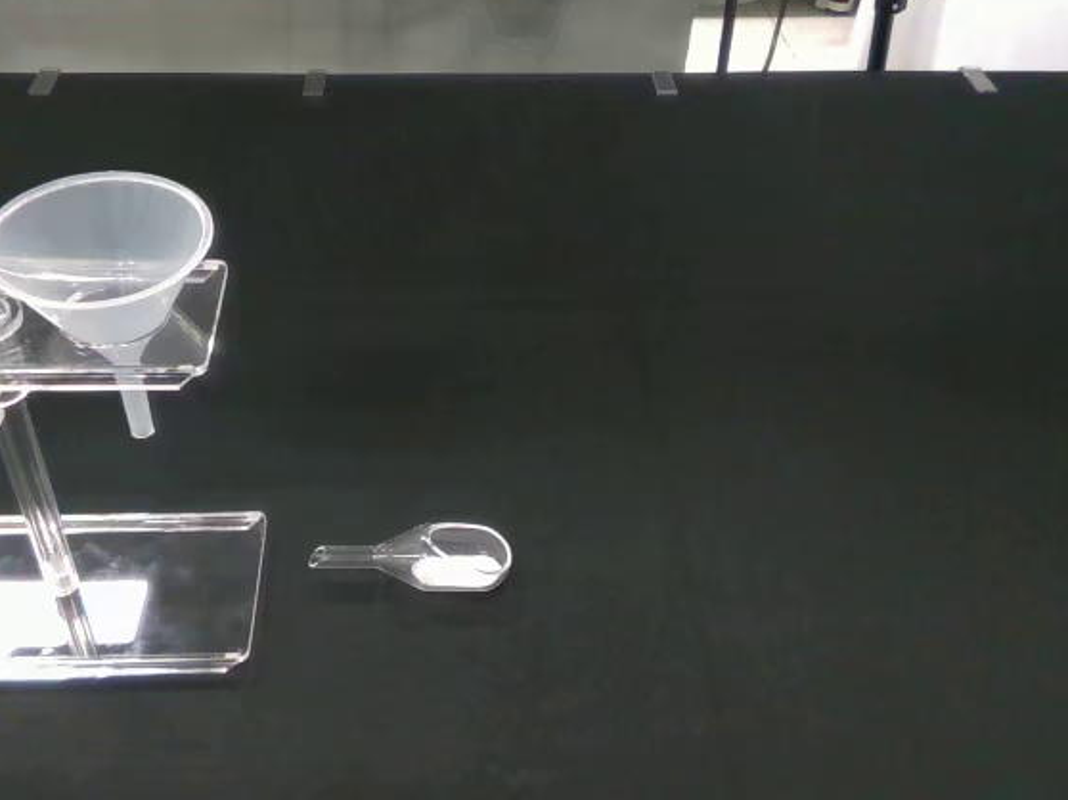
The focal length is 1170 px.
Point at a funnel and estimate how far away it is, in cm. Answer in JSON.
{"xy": [96, 249], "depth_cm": 49.5}
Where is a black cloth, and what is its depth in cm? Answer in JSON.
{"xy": [726, 341], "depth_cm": 76.9}
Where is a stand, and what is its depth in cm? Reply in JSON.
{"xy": [121, 594], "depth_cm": 60.4}
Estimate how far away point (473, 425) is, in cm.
70.4
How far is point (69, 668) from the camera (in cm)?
57.1
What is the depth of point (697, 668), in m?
0.578
